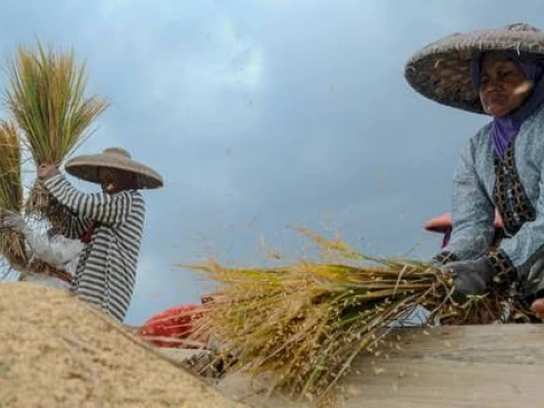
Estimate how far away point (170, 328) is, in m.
2.719
